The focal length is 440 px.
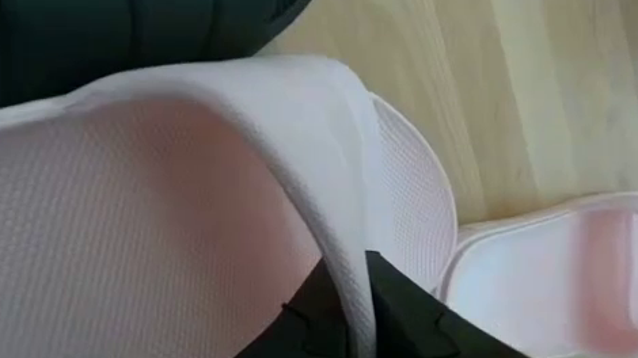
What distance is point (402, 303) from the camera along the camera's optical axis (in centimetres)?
7.6

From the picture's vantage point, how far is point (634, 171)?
0.40m

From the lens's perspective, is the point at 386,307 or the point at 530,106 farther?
the point at 530,106

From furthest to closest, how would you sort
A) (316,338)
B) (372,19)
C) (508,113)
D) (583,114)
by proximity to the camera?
(583,114), (508,113), (372,19), (316,338)

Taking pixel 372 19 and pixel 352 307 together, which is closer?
pixel 352 307

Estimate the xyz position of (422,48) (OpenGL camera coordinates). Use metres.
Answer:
(0.061, 0.078, -0.265)

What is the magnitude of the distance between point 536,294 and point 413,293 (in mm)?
225

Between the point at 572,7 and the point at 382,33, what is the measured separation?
0.640 ft

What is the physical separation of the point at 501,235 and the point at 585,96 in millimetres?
177

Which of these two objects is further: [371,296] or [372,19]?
[372,19]

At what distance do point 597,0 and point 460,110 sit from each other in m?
0.19

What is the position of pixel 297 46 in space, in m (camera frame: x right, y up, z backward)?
(-0.011, 0.065, -0.219)

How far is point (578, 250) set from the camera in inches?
10.71

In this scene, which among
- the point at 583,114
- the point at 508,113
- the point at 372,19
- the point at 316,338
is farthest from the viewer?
the point at 583,114

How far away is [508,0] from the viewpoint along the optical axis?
0.31 m

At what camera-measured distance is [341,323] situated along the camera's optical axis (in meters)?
0.07

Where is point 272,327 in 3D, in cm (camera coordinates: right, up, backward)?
(-0.7, -2.3, -6.7)

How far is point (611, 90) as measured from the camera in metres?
0.38

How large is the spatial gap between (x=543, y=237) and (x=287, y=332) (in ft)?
0.81

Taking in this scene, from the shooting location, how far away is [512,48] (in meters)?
0.31

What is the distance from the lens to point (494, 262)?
25.1 cm

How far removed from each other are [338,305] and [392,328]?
1.0 centimetres

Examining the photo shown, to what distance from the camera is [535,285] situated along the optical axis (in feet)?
0.87
